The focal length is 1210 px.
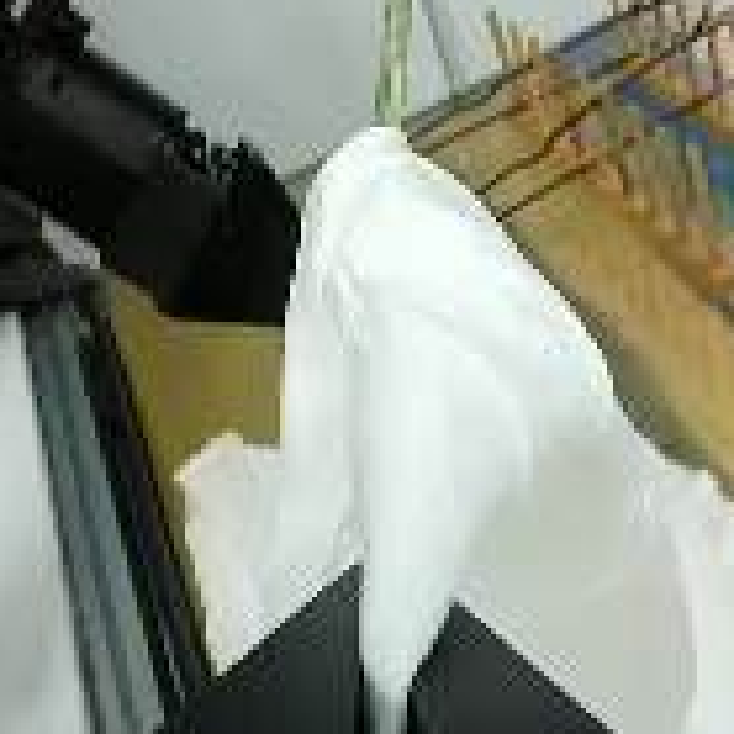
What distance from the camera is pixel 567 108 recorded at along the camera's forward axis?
104.9cm

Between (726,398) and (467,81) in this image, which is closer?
(726,398)

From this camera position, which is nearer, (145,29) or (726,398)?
(726,398)

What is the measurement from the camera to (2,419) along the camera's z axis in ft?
3.236

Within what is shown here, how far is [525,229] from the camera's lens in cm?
95.0

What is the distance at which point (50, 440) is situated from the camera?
0.943m

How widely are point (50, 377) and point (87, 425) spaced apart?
0.312 feet

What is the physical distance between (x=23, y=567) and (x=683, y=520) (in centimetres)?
46.0

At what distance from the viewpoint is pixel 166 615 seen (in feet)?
2.471

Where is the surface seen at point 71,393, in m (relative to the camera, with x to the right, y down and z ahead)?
(-0.240, 0.022, 0.989)

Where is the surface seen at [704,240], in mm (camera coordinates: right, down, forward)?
(237, -88, 857)

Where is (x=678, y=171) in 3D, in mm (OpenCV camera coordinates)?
(235, -147, 927)

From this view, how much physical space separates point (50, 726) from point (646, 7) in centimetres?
83.5

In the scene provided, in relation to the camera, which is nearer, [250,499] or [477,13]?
[250,499]

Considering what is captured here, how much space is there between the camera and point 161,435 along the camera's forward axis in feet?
2.972

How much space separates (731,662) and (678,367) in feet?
0.847

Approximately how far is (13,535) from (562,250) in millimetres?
452

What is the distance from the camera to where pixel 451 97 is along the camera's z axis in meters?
1.165

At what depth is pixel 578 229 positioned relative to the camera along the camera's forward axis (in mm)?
926

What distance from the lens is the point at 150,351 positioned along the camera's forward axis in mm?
1002

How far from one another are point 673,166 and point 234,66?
44.2cm
